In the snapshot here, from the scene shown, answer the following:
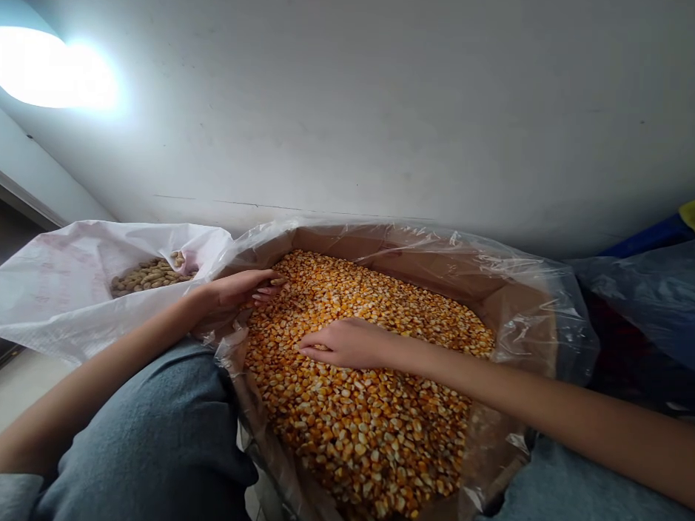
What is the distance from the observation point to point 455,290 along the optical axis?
1.747ft

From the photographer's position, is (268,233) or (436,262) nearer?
(268,233)

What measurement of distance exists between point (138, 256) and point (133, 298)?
1.018ft

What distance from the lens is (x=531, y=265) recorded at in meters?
0.407

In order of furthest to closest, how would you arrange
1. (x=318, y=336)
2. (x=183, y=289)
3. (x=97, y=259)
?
1. (x=97, y=259)
2. (x=183, y=289)
3. (x=318, y=336)

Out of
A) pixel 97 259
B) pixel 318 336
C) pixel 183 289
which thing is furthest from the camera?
pixel 97 259

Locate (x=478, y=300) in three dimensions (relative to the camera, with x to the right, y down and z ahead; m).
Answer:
(0.249, 0.104, 0.517)

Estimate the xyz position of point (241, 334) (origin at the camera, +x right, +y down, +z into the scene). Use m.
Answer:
(-0.143, 0.133, 0.295)

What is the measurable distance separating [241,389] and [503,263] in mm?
434

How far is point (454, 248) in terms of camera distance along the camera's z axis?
0.450 metres

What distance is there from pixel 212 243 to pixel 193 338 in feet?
1.070

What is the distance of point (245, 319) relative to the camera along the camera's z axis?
35.0 cm

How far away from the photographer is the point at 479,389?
0.215 m

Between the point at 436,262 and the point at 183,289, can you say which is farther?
the point at 436,262

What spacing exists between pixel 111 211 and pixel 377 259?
28.02 inches

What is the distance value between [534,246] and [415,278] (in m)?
0.220

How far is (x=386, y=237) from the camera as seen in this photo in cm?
48.3

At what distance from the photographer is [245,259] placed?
0.352 m

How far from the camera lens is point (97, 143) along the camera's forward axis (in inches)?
14.02

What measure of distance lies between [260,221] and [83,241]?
361 millimetres

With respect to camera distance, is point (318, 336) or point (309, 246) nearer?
point (318, 336)

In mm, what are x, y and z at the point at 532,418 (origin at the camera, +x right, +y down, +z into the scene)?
(132, 154, 201)

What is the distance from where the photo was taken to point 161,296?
0.274 meters
